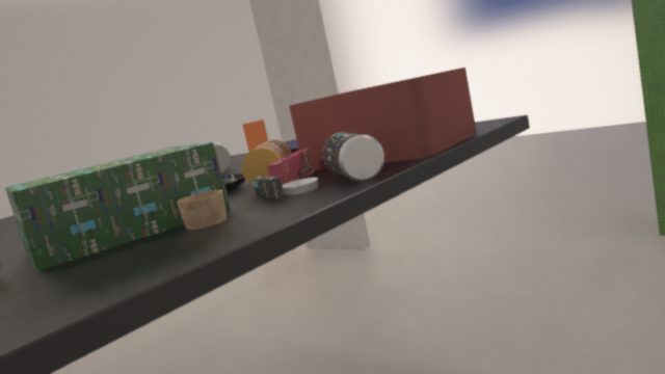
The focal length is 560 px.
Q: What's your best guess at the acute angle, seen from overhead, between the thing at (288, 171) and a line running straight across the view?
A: 72°.
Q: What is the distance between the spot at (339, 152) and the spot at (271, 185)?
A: 10.9 cm.
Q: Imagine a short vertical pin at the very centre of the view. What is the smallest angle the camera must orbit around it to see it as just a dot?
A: 80°.
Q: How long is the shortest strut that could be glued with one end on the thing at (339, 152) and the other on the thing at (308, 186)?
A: 2.9 cm.
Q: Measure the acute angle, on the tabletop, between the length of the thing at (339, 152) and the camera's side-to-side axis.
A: 77°.
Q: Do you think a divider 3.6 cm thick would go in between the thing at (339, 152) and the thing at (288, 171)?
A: Yes.
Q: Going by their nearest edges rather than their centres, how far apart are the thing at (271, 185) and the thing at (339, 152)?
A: 8.0 cm.
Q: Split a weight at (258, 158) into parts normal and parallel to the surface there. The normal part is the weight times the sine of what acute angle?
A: 0°.
